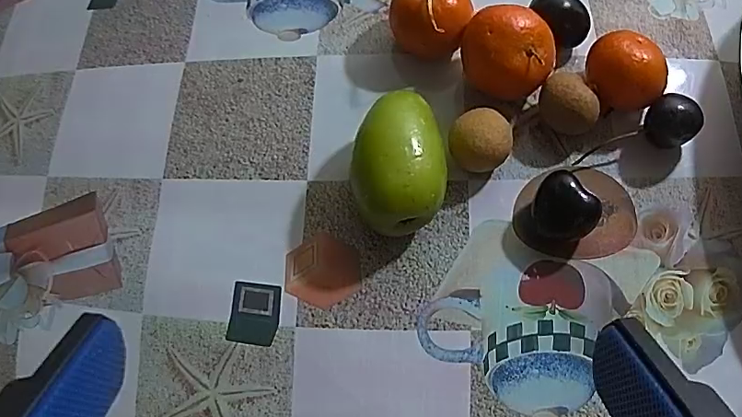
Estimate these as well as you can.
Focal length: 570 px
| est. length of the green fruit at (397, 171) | 55 millimeters. |
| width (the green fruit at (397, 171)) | 34 millimeters. |
